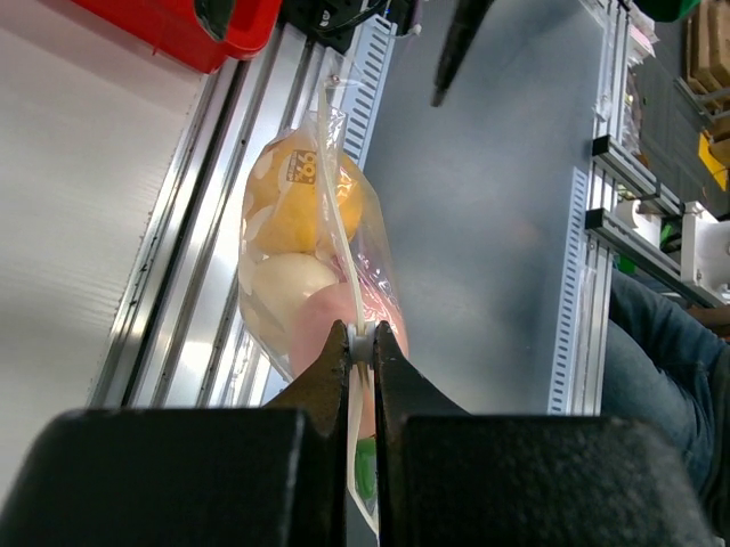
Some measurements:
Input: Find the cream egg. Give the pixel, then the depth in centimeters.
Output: <288, 285>, 18.1 centimetres
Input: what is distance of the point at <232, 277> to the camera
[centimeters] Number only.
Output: 34.8
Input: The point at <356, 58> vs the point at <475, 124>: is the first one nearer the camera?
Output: yep
